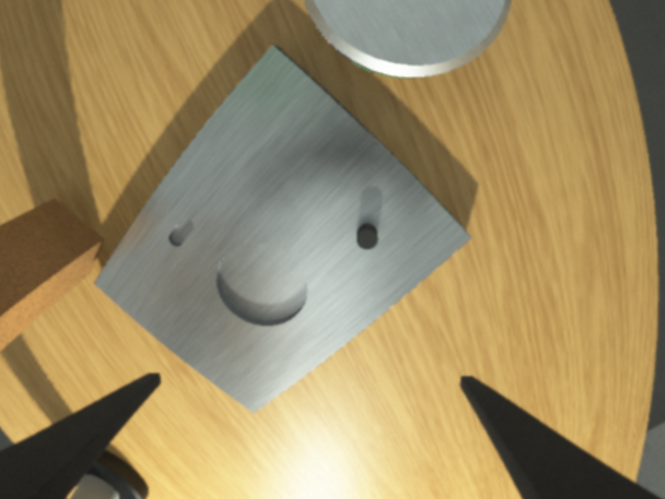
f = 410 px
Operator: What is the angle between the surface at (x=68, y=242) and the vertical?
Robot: Approx. 0 deg.
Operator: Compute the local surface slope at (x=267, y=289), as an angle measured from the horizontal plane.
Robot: Approx. 0 deg.
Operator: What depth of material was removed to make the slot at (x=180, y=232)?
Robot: Approx. 4 mm.
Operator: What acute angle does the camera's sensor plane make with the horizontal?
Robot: Approx. 23 deg.
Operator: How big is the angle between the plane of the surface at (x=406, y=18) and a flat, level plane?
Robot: Approx. 0 deg.
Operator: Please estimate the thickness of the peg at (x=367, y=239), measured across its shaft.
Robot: Approx. 10 mm.
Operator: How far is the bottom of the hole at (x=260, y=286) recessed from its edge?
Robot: Approx. 6 mm.
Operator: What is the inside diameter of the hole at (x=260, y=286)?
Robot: Approx. 49 mm.
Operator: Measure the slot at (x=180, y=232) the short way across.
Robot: Approx. 8 mm.
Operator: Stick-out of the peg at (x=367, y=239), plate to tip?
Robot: Approx. 8 mm.
